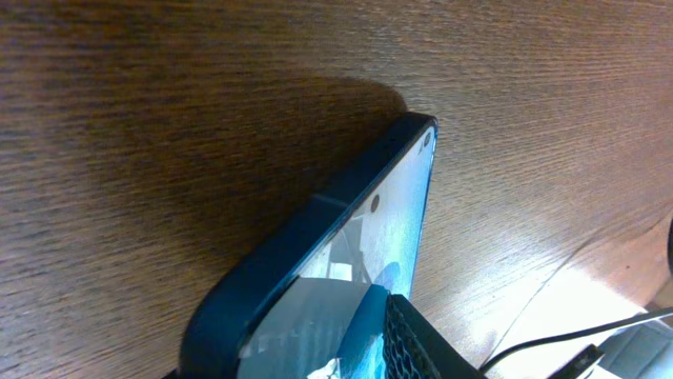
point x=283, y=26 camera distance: 2.5 in
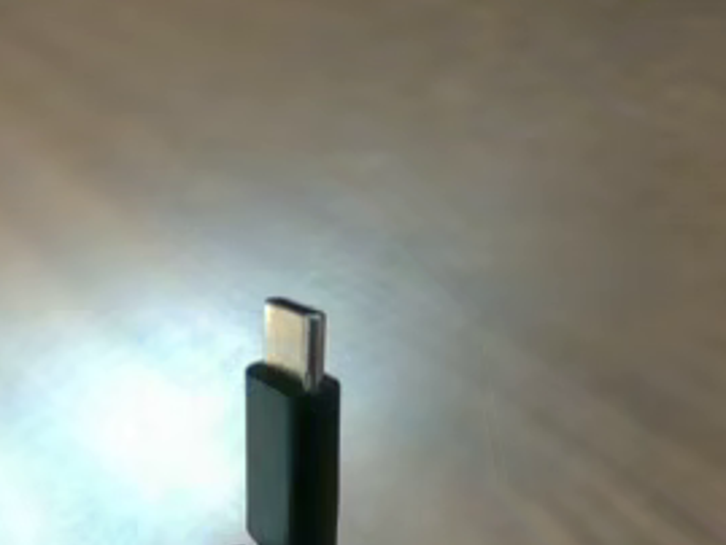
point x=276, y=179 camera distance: 11.4 in
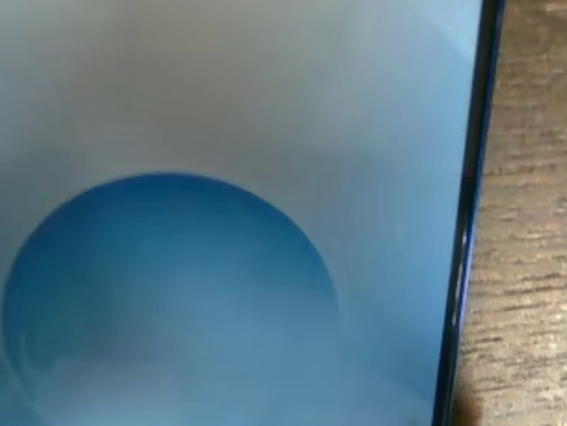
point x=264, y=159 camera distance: 2.8 in
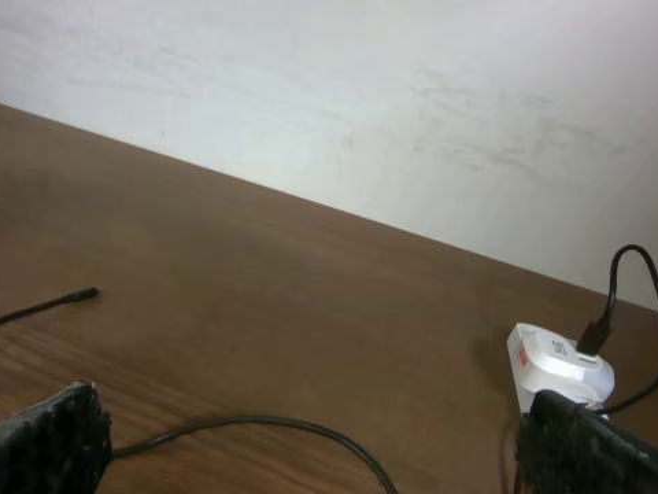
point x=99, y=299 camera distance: 14.1 in
